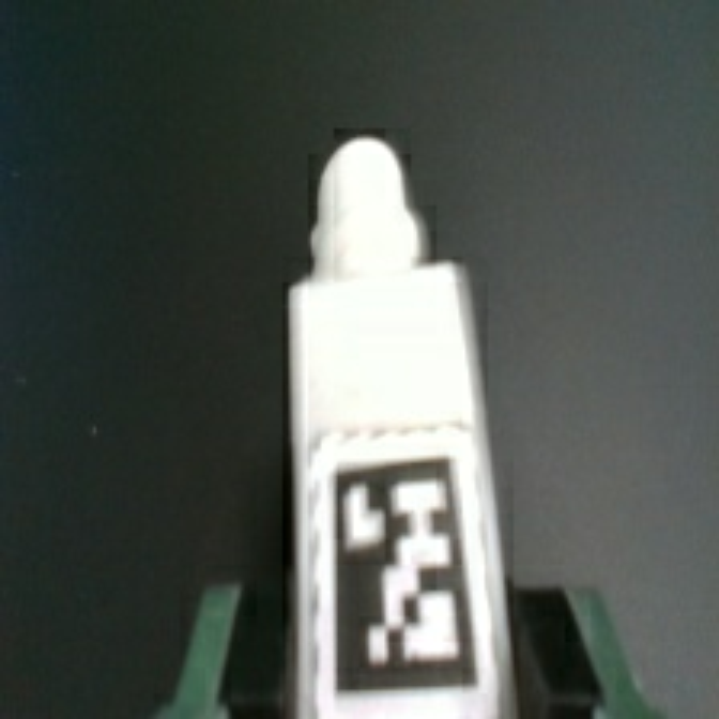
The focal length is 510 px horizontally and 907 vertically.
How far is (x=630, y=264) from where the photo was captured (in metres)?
0.131

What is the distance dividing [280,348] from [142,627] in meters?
0.045

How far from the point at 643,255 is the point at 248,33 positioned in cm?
12.1

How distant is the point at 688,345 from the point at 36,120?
0.182 m

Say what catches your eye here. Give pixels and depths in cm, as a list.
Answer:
- white block leg (389, 386): 8.5 cm

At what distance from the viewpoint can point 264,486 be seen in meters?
0.113

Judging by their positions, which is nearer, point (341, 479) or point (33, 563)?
point (341, 479)

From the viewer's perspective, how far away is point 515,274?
131 millimetres

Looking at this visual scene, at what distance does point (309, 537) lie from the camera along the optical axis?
0.223ft

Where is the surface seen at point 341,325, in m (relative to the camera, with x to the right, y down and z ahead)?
(-0.004, -0.003, 0.082)

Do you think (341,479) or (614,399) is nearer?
(341,479)

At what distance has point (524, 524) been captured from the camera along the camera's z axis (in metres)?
0.109

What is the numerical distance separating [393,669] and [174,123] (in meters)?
0.118

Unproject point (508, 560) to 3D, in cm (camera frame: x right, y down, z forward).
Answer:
(3.0, 2.4, 10.7)

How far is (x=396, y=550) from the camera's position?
76 millimetres

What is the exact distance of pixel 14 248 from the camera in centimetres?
13.5

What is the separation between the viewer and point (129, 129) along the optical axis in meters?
0.149

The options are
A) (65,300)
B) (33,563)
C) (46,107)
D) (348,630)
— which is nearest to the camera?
(348,630)
